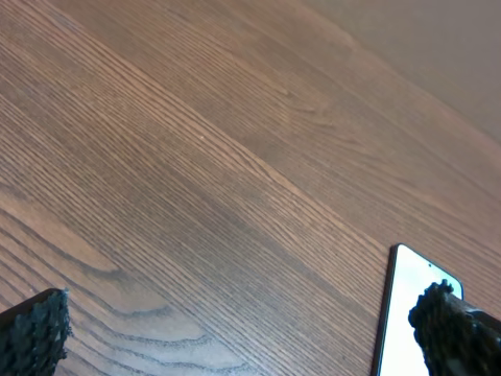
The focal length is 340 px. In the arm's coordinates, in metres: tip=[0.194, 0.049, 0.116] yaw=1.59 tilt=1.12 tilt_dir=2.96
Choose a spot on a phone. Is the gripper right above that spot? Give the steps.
Phone: at (413, 272)
Spot straight below the gripper: (141, 368)
Gap right in the image ~ 0.229 m
Gap up in the image ~ 0.091 m
Image right, in the arm's axes = (cos(yaw), sin(yaw)) = (cos(1.59), sin(1.59)) = (-0.019, 1.000)
Image up, in the arm's axes = (-sin(yaw), cos(yaw)) = (-1.000, -0.019)
Move = gap right * image right + gap up * image up = 0.229 * (-0.019, 1.000) + 0.091 * (-1.000, -0.019) = (-0.095, 0.227) m
Goal = tip + move = (0.194, 0.049) + (-0.095, 0.227) = (0.099, 0.276) m
Length of the move = sqrt((-0.095)**2 + 0.227**2) = 0.246 m
Lined up (within 0.02 m)? 0.246 >= 0.02, so no
